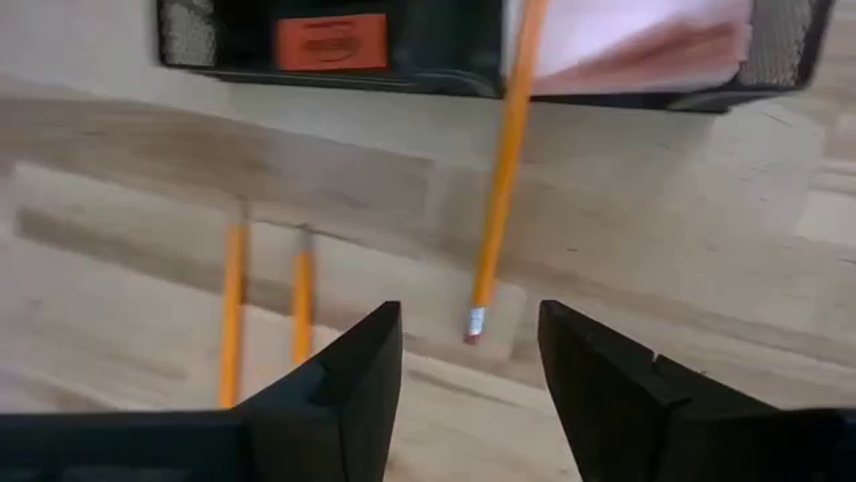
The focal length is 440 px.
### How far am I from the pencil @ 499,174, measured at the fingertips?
83 millimeters

